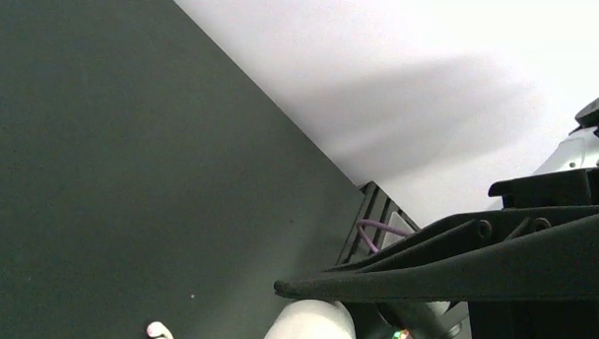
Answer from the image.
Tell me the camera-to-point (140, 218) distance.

15.9 in

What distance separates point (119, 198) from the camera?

15.8 in

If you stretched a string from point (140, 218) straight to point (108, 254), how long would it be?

2.0 in

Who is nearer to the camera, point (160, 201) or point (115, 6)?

Point (160, 201)

